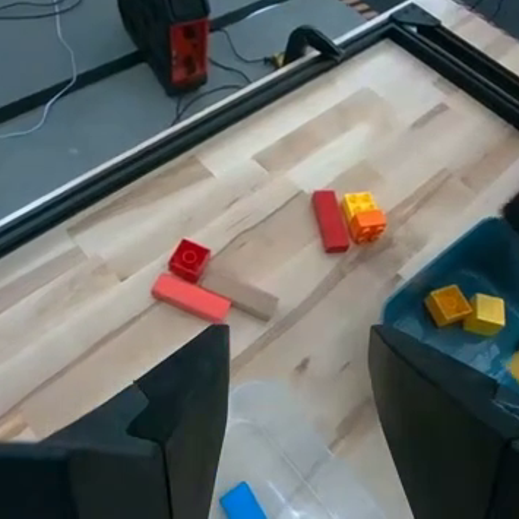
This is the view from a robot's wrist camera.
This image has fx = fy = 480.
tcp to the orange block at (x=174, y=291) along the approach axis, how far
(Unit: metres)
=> 0.326 m
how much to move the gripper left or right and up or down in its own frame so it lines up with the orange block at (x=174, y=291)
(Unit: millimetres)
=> Left 93 mm, down 130 mm
